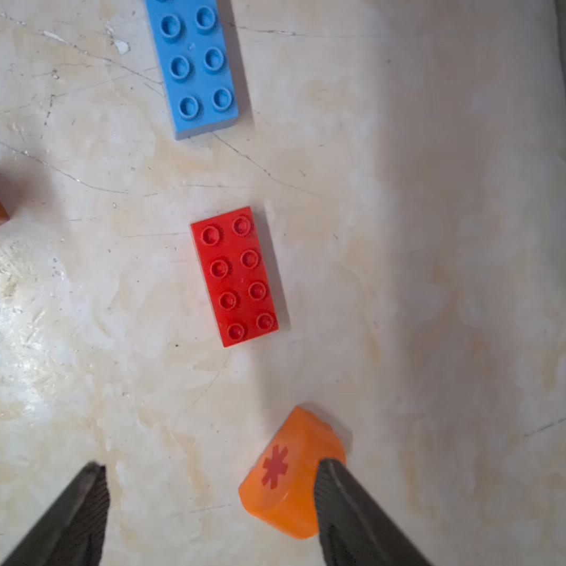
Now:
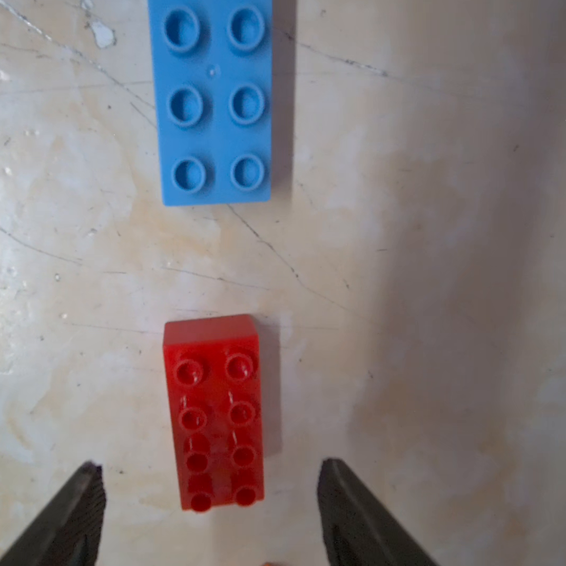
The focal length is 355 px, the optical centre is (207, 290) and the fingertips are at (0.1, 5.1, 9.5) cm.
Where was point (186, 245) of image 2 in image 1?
[193, 167]
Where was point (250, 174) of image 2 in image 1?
[223, 99]
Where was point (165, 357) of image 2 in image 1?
[193, 233]
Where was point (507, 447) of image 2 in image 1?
[451, 276]
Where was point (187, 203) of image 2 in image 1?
[189, 130]
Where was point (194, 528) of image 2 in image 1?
[236, 383]
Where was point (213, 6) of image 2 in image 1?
[185, 10]
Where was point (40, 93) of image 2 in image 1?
[90, 88]
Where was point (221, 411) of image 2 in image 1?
[236, 260]
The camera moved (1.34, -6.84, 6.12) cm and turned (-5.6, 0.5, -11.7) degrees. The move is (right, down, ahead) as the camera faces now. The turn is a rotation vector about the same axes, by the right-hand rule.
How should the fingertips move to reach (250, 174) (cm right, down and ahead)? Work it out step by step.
Same point in image 1: (223, 99)
Lens distortion: small, but non-square pixels can throw off triangulation
Estimated depth ≈ 10.6 cm
Right of the camera ≈ 1.3 cm
Down from the camera ≈ -3.2 cm
From the fingertips = (right, down, depth) - fingertips = (1.3, -3.2, 10.6) - (0.1, 5.1, 9.5) = (1.2, -8.3, 1.1) cm
Is that point where the fingertips would close? no
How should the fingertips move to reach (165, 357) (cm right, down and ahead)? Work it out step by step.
Same point in image 1: (193, 233)
Lens distortion: small
Without the rotation = (193, 233) rotated by (5.6, -0.5, 11.7) degrees = (205, 195)
Parallax in y = 195 - 357 = -162 px
Pixels from centre = 195 - 290 = -95 px
Depth = (focal length · move down - pixels from centre · move ahead) / parallax = (355 · (-6.84) - (-95) · 6.12) / (-162) = (-2428.2 - (-581.4)) / (-162) = -1846.8 / (-162) = 11.4 cm
Right of the camera ≈ -1.3 cm
Down from the camera ≈ 2.0 cm
From the fingertips = (right, down, depth) - fingertips = (-1.3, 2.0, 11.4) - (0.1, 5.1, 9.5) = (-1.4, -3.1, 1.9) cm
Is that point where the fingertips would close? no
